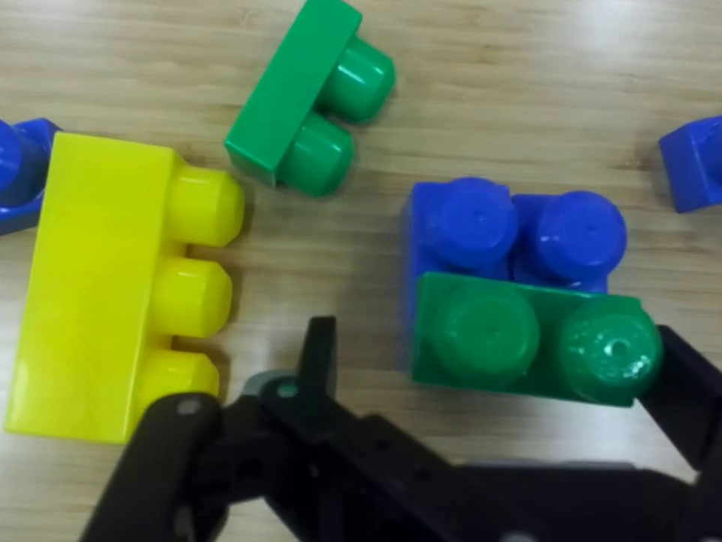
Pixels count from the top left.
Q: what depth is the surface at (508, 485) at
[m]
A: About 0.089 metres
Q: From the loose green brick @ (300, 98), how far is the blue brick @ (474, 225)? [m]
A: About 0.074 metres
Q: Under 0.07 metres from the camera, the loose green brick @ (300, 98)? Return a boolean.
A: False
Q: If you stretched a string from the yellow brick @ (96, 293) straight to the surface at (365, 285), how long would it be? [m]
A: About 0.090 metres
Q: So how far away from us is the yellow brick @ (96, 293) in this picture? [m]
A: About 0.177 metres
Q: Estimate the true distance between the surface at (105, 197) and the surface at (508, 485). [m]
A: About 0.150 metres
